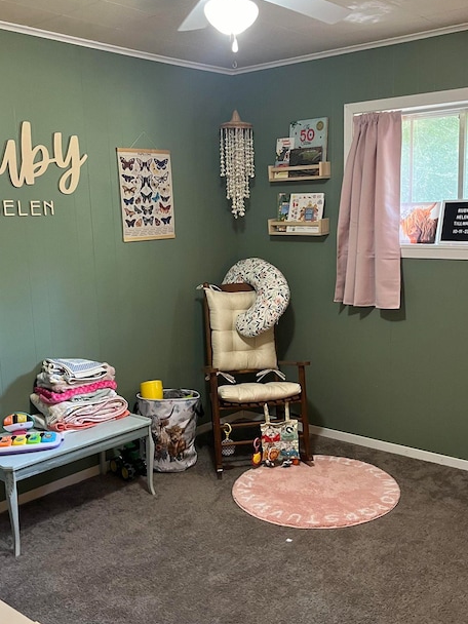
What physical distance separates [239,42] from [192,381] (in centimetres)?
220

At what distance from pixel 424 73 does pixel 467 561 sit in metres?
2.59

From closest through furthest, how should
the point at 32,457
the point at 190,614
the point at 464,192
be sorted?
the point at 190,614
the point at 32,457
the point at 464,192

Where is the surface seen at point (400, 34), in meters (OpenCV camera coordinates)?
(0.94, -1.56, 3.59)

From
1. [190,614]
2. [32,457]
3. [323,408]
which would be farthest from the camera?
[323,408]

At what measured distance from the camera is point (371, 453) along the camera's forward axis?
13.4 ft

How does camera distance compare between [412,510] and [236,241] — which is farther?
[236,241]

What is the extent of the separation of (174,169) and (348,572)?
8.75 ft

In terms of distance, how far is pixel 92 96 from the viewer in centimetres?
376

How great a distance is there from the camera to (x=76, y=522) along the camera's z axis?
3356 millimetres

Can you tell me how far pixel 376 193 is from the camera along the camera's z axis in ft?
12.6

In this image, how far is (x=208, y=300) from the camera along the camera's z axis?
417cm

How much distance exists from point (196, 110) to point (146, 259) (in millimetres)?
1086

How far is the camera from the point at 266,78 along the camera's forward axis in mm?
4382

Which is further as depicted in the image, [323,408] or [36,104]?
[323,408]

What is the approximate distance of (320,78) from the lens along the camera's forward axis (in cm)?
409

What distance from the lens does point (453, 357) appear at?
375 centimetres

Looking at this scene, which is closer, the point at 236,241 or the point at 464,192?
the point at 464,192

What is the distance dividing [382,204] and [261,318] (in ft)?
3.35

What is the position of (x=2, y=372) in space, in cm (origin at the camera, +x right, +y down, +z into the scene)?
(-122, 32, 348)

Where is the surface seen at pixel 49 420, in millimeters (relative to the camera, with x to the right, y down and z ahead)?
(-955, 562, 3417)

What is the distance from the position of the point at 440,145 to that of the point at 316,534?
228cm

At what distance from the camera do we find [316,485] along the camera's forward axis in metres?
3.60
